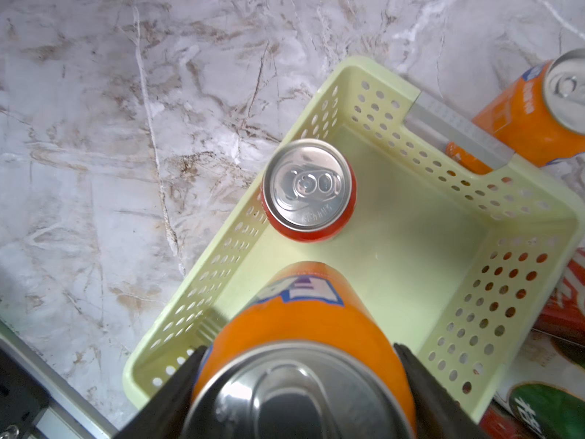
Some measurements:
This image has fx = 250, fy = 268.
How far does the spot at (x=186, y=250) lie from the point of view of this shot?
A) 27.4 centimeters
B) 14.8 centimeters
A) 27.4 centimeters
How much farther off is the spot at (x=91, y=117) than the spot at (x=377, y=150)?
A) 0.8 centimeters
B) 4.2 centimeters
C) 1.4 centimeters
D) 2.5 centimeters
B) 4.2 centimeters
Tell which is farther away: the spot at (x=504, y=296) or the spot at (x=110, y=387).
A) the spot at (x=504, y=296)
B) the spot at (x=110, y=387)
B) the spot at (x=110, y=387)
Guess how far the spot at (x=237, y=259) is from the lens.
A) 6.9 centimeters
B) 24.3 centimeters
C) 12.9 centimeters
B) 24.3 centimeters
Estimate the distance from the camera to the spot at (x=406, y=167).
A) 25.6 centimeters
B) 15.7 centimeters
A) 25.6 centimeters
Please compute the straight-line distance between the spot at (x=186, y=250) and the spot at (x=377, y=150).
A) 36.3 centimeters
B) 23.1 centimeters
B) 23.1 centimeters
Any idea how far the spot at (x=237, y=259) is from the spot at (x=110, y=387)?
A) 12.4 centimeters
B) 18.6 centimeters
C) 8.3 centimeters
B) 18.6 centimeters
